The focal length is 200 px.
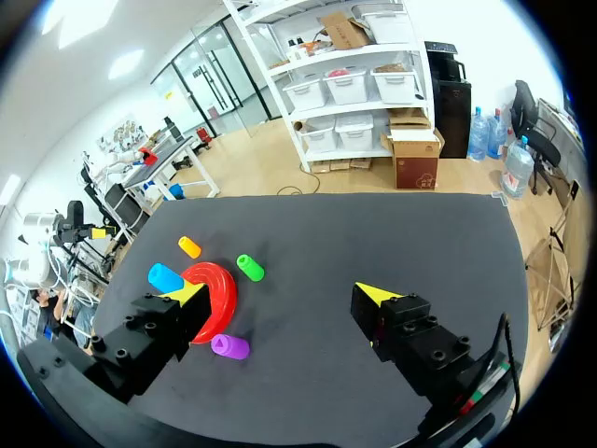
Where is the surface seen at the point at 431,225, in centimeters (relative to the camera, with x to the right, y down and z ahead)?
(24.9, 1.3, 27.6)

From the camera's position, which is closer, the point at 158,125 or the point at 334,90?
the point at 334,90

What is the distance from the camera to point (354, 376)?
180 millimetres

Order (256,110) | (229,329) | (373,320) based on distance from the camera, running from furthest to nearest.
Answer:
(256,110), (229,329), (373,320)

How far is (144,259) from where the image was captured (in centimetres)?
53.8

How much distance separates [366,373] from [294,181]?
1675mm

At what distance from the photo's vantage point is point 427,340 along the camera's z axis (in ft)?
0.154

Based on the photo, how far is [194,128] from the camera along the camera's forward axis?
4110 millimetres

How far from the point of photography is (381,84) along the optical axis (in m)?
0.966

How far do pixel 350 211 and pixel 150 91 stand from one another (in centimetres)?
557.2

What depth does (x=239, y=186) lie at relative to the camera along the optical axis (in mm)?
2086

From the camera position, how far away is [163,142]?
301.2 cm

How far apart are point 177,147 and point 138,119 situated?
340.2 centimetres

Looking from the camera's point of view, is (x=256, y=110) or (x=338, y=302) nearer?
(x=338, y=302)

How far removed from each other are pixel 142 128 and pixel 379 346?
5.308 meters

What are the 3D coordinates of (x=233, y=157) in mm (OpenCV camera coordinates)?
(-792, -894, 2738)

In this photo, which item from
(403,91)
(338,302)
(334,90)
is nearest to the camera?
(338,302)

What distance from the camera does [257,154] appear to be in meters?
2.470

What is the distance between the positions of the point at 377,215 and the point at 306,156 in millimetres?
1468

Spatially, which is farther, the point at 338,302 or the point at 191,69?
the point at 191,69

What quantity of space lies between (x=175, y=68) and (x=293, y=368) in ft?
16.735

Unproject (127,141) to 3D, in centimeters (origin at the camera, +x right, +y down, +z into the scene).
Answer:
(-337.6, -161.7, 289.6)

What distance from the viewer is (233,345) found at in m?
0.225
